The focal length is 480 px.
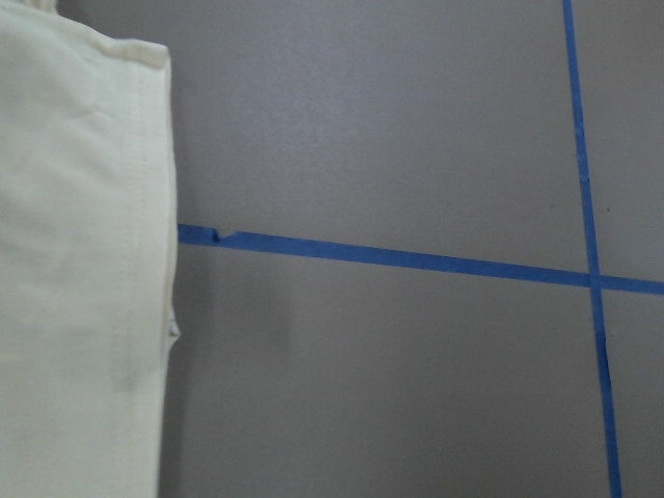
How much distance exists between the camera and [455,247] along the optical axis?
32.3cm

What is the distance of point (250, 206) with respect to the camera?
0.940 feet

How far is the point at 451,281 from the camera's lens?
0.316 m

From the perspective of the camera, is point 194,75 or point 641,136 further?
point 641,136

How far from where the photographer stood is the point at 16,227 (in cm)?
22.9

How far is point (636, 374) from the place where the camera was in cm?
34.4

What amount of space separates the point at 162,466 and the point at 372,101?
0.837ft

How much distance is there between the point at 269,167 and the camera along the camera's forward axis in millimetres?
296

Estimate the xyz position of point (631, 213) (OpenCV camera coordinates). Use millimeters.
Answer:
(235, -27, 378)

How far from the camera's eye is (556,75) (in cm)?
38.8

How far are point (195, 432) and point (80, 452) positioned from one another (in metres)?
0.053

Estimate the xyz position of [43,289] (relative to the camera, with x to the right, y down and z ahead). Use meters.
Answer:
(-0.139, 0.020, 0.230)

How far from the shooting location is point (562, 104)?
0.383m

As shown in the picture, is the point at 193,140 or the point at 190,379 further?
the point at 193,140

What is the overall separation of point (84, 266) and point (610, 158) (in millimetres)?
385

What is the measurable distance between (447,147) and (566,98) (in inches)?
5.01

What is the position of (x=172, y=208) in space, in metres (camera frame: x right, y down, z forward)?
(-0.085, -0.021, 0.254)

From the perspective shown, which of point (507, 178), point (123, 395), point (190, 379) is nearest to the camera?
point (123, 395)

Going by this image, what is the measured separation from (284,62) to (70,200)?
16.0 cm

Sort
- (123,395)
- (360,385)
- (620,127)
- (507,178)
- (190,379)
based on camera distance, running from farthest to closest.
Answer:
(620,127) → (507,178) → (360,385) → (190,379) → (123,395)

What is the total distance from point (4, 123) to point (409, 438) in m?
0.274

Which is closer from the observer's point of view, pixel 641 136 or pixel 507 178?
pixel 507 178

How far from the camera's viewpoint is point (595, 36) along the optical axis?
16.28 inches
